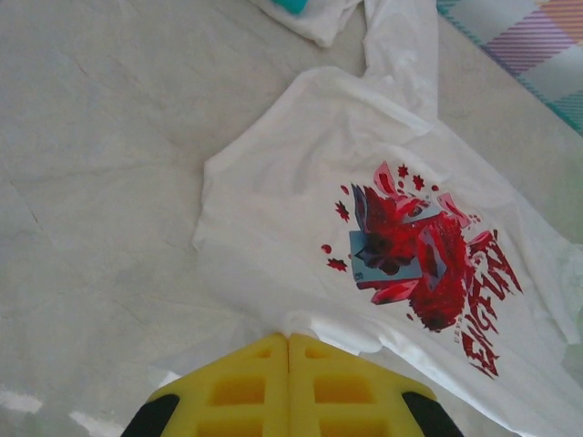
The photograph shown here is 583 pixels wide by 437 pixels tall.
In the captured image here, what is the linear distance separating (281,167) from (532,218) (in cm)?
42.8

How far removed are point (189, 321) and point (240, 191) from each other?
0.470ft

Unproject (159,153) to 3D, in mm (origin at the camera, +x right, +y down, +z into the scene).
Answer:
(-128, -67, 360)

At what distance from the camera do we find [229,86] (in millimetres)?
399

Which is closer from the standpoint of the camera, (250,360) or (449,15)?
(250,360)

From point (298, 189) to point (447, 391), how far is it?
1.048ft

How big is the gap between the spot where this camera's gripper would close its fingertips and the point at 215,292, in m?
0.280

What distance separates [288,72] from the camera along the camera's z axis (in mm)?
431

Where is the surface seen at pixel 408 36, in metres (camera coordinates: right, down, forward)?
(0.178, -0.266, 0.515)

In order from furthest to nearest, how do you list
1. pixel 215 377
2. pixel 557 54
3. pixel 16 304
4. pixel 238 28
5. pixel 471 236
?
pixel 557 54, pixel 471 236, pixel 238 28, pixel 16 304, pixel 215 377

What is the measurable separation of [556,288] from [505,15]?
1.416ft

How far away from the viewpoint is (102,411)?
310 millimetres

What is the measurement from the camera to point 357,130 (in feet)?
1.498

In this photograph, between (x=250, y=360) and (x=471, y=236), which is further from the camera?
(x=471, y=236)

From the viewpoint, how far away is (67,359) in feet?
1.003

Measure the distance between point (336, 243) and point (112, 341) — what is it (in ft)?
0.827

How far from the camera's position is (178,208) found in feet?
1.180

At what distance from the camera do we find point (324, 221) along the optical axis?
1.377ft

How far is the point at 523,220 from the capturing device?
0.550 m

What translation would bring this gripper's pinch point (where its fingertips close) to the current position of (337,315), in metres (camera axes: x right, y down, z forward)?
(0.056, 0.071, 0.304)

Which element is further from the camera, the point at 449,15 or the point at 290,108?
the point at 449,15

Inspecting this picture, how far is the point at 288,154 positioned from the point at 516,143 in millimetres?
404

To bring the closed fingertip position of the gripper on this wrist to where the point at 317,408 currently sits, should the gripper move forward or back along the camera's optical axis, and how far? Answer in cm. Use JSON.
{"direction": "back", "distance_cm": 3.2}

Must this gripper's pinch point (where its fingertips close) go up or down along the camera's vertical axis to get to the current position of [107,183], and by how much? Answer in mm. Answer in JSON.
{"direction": "up", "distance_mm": 70}

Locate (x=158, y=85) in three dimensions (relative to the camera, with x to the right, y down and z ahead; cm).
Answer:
(-13.3, -14.0, 36.9)

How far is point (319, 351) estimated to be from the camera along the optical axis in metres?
0.081

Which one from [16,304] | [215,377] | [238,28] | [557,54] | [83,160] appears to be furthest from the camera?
[557,54]
